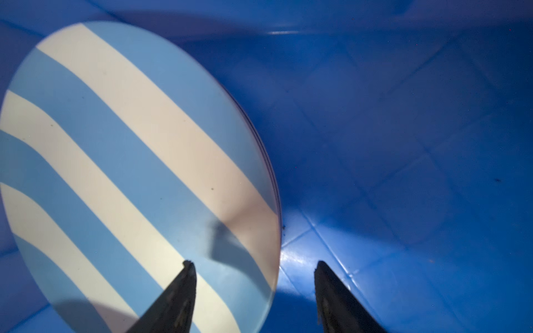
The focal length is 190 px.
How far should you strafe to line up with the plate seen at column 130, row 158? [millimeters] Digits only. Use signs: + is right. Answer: -70
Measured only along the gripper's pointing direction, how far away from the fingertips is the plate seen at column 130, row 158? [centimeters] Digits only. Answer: 3.5
